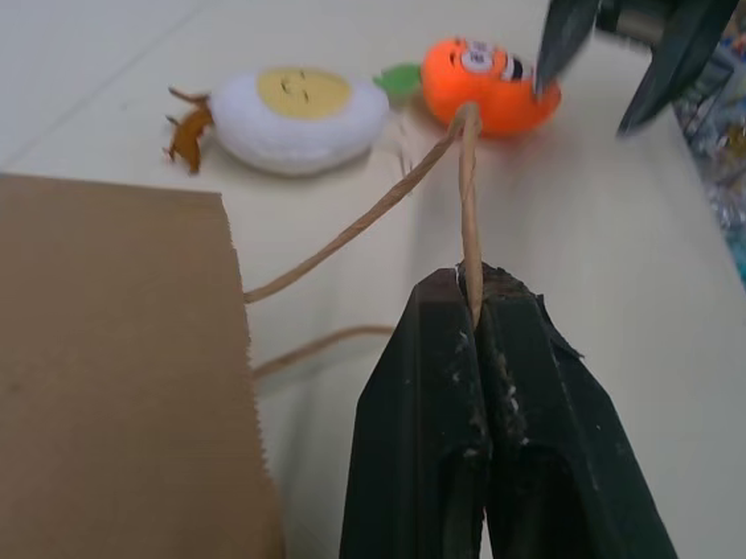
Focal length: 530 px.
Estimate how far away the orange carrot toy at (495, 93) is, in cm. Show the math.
Actual span ≈ 8.5 cm
Opposite edges: (420, 72), (555, 111)
Apparent span = √((555 - 420)² + (111 - 72)²) = 141 px
Distance from the camera = focal length · actual span / apparent span = 530 · 8.5 / 141 = 32.0 cm
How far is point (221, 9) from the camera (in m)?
0.41
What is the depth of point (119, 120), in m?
0.29
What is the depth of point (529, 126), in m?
0.32
